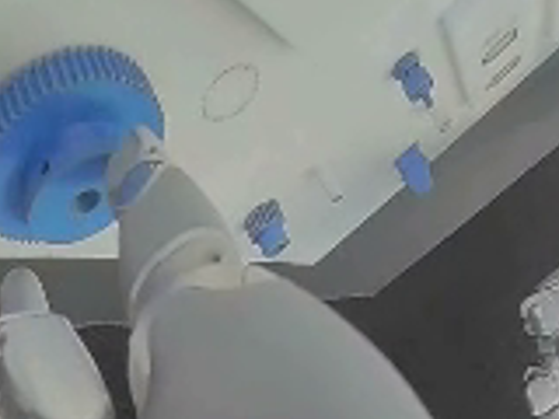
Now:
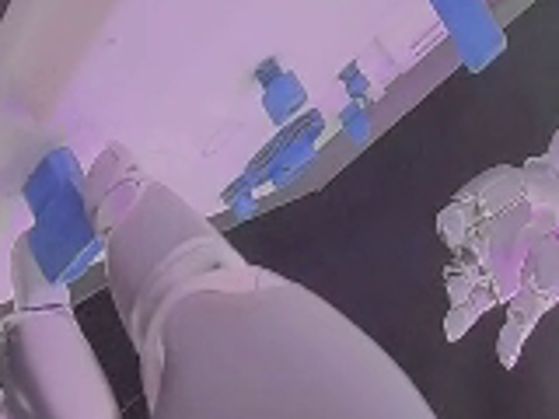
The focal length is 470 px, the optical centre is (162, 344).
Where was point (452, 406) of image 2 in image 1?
out of view
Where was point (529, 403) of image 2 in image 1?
out of view
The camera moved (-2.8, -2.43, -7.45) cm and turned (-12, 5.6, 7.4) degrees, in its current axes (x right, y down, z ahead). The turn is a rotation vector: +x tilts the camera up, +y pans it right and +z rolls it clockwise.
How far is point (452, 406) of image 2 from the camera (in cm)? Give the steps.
Same point in image 1: out of view, so can't triangulate
Depth ≈ 101.0 cm
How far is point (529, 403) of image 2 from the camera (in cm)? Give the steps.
Same point in image 1: out of view, so can't triangulate
Depth ≈ 98.4 cm
